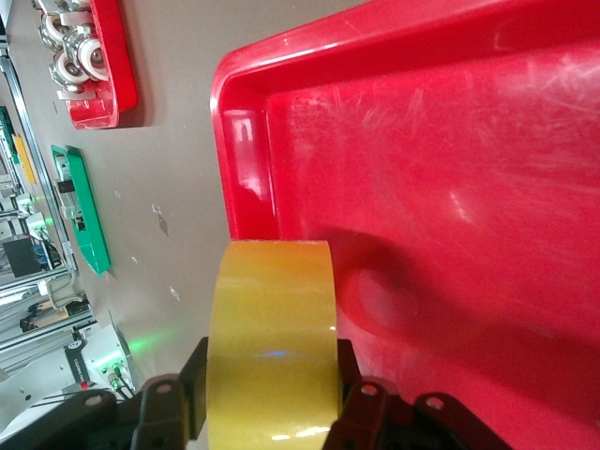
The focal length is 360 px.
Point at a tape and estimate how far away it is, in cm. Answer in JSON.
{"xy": [272, 367], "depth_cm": 13.4}
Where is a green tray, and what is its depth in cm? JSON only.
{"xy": [90, 236], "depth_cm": 88.5}
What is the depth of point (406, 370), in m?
0.21
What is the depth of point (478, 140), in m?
0.14
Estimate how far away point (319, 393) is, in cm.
13.4
